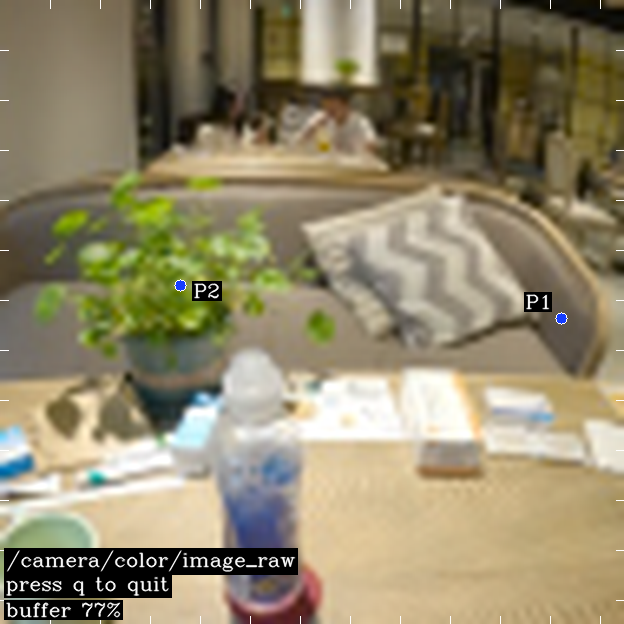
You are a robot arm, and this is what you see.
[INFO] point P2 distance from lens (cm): 65.5
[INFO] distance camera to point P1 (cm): 145.4
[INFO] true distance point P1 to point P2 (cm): 114.4
